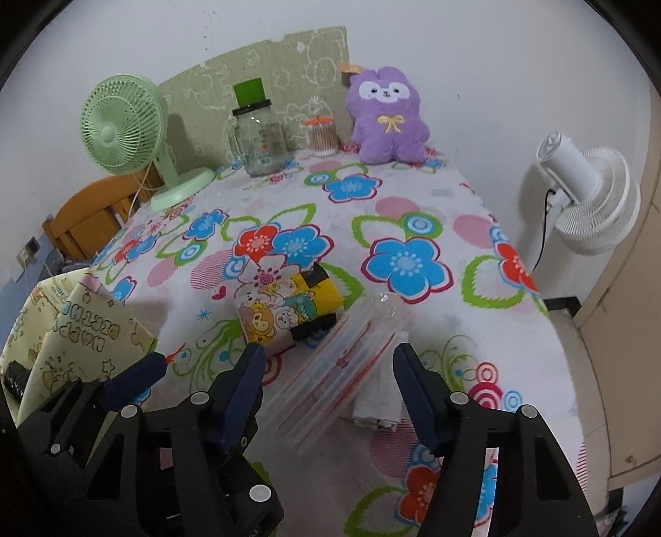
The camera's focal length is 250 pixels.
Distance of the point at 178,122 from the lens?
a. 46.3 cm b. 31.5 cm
a
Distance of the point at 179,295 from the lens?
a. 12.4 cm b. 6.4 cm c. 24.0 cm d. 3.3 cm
c
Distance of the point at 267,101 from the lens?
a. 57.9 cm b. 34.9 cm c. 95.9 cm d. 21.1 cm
b
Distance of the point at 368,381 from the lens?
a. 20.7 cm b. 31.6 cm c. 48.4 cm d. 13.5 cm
d
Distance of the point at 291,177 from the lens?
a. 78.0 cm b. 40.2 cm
b
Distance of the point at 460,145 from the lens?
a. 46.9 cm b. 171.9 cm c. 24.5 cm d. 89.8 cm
a
